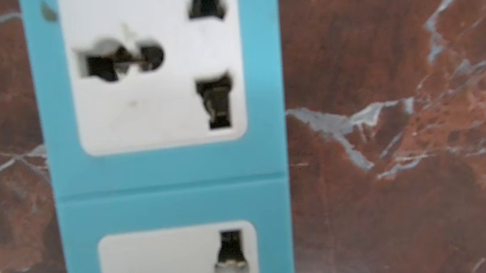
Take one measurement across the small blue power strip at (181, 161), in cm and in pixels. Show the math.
Real size: about 4.8 cm
Edges: (50, 175), (287, 151)
Size in the image = sqrt((287 - 50)^2 + (175 - 151)^2) = 238 px
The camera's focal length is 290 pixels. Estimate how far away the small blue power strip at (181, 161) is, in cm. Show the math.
Distance = focal length * real size / size in the image = 290 * 4.8 / 238 = 5.8 cm
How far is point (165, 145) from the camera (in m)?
0.058
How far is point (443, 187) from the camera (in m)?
0.090
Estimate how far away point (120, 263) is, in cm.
6.2
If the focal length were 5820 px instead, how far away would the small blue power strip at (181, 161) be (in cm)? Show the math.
Distance = focal length * real size / size in the image = 5820 * 4.8 / 238 = 117.4 cm
